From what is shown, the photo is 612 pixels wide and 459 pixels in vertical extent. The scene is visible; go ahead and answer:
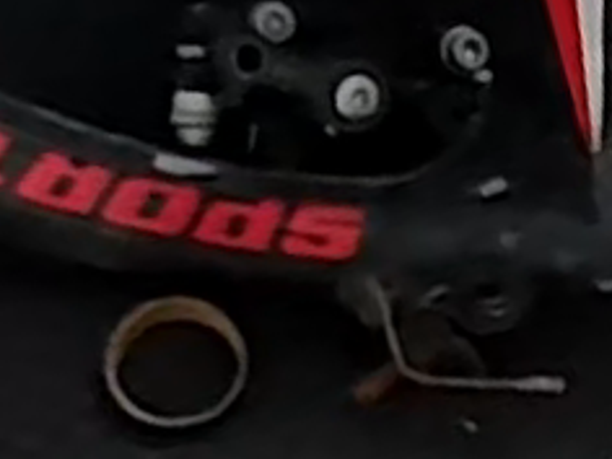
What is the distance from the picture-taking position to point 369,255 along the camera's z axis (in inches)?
16.10

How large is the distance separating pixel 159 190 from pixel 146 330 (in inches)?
1.29

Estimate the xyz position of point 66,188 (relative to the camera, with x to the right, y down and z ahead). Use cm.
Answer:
(-5.5, -1.0, 39.5)

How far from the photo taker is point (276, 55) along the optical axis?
38.7 centimetres

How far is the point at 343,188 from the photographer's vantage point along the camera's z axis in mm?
408

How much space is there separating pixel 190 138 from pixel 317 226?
1.46 inches

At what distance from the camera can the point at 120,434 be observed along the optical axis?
1.300ft

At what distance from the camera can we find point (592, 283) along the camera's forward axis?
41.2 cm

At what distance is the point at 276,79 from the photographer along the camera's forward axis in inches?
15.24

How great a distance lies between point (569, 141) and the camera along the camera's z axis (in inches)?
15.46

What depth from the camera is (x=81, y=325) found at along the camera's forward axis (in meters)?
0.407

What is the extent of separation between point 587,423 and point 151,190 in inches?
4.53

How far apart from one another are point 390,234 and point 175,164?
0.179 feet

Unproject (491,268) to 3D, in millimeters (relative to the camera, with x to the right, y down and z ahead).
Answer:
(44, 9, 405)

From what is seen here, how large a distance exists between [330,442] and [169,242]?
0.060 metres

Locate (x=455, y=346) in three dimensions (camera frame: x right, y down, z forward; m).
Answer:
(0.035, 0.027, 0.398)

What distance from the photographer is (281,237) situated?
409mm

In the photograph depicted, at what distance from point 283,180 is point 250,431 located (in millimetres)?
59
